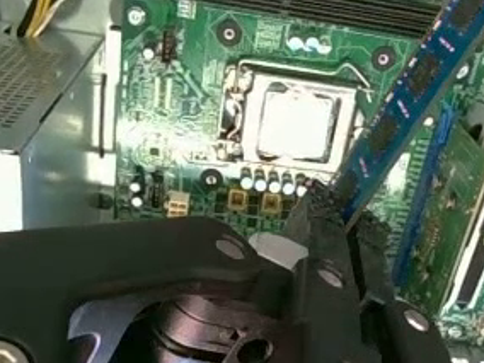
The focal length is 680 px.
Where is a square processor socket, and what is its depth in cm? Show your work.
Location: (297, 123)
Edges: (292, 168), (305, 79)
Size in pixels = √((305 - 292)² + (168 - 79)²) = 90 px
Actual size ≈ 4.5 cm
Depth = focal length · actual size / size in pixels = 680 · 4.5 / 90 = 34.0 cm
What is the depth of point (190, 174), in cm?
35.3
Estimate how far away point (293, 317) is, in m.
0.108
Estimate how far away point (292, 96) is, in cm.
32.8
